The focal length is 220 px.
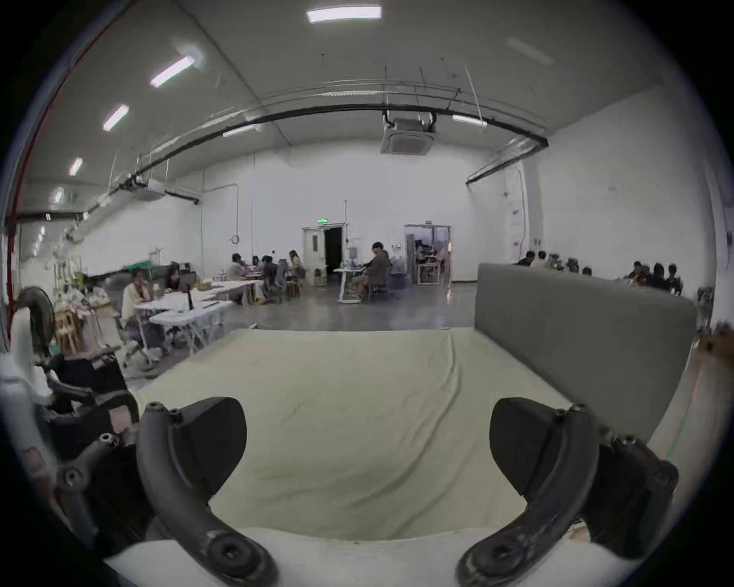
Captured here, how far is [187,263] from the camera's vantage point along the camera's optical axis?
7.149m

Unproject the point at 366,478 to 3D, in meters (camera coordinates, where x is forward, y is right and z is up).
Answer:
(0.440, -0.002, -0.488)

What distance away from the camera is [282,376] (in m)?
0.959

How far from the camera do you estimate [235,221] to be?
6939 mm

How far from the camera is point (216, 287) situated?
7.952 feet

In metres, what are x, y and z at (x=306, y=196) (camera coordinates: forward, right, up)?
(6.853, -2.092, 3.373)

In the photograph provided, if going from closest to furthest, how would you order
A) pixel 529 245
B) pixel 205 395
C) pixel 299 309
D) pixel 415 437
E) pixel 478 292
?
pixel 415 437 → pixel 205 395 → pixel 478 292 → pixel 299 309 → pixel 529 245

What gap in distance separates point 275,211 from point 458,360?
7680 millimetres

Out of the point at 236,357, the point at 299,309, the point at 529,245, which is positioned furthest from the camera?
the point at 529,245

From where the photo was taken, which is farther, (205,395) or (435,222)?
(435,222)

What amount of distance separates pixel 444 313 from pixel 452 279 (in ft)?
12.670

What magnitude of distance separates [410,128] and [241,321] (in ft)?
15.279

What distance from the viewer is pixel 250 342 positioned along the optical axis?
4.443 feet

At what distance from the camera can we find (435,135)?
3.210 m

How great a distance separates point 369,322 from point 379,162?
19.343ft

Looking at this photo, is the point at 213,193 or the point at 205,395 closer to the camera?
the point at 205,395

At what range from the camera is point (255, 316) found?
3.905 meters

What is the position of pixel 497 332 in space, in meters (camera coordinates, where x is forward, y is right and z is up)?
(1.218, 0.838, -0.246)

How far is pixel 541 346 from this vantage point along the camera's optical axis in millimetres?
808

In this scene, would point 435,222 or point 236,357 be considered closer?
point 236,357

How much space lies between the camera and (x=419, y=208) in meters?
6.951

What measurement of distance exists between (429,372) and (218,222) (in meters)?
9.098

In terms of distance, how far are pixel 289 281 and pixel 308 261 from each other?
2.062 meters
